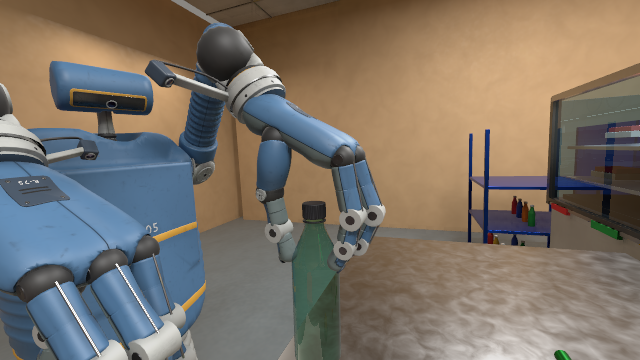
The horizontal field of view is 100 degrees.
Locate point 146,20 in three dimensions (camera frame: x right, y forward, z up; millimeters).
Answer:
(-2608, 4064, 2398)

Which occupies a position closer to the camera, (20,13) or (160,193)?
(160,193)

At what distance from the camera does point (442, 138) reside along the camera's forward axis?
4356 millimetres

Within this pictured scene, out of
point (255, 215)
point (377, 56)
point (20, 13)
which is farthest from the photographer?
point (255, 215)

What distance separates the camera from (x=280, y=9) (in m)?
4.876

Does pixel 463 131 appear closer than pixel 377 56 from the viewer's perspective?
Yes

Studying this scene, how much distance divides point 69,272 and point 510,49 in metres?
5.123

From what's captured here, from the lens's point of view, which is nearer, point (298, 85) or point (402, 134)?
point (402, 134)

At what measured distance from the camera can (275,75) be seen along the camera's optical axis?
39.7 centimetres

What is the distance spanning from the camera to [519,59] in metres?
3.888

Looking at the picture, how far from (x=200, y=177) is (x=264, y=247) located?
327.9 centimetres

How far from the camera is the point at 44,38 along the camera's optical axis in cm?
295.9

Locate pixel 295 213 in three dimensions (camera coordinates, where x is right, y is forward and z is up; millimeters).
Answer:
(-493, 5446, -675)

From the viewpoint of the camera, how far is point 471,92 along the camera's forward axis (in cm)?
414.2

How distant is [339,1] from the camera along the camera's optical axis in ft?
15.299

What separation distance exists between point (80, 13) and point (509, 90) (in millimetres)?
5771

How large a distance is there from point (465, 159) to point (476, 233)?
3.893 ft

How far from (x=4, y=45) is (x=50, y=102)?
1.927ft

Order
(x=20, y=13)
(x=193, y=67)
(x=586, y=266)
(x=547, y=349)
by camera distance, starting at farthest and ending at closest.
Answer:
(x=193, y=67) → (x=20, y=13) → (x=586, y=266) → (x=547, y=349)

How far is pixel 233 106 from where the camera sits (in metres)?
0.373

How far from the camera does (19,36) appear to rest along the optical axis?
109.25 inches

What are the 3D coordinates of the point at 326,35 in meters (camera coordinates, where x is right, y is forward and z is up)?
(0.116, 4.810, 2.571)

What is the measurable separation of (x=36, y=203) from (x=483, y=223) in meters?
3.166
